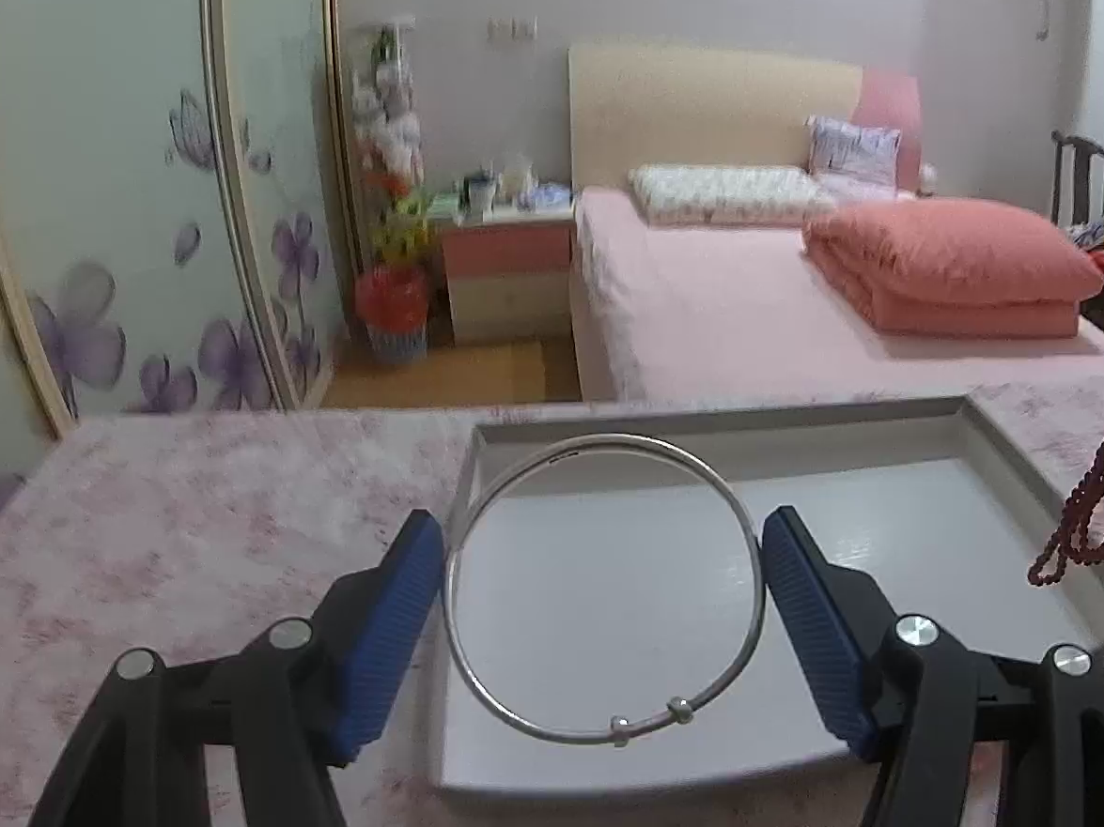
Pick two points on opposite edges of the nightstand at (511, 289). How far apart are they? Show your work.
Actual size ≈ 47.0 cm
Edge pixels: (505, 206), (515, 338)
Apparent size = √((515 - 505)² + (338 - 206)²) = 132 px
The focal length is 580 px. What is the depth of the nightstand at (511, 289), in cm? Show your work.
Distance from the camera = focal length × actual size / apparent size = 580 × 47.0 / 132 = 206.5 cm
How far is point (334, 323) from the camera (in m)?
1.94
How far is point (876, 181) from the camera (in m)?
2.02
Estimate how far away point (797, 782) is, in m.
0.17
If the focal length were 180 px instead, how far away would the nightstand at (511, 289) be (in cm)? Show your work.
Distance from the camera = focal length × actual size / apparent size = 180 × 47.0 / 132 = 64.1 cm
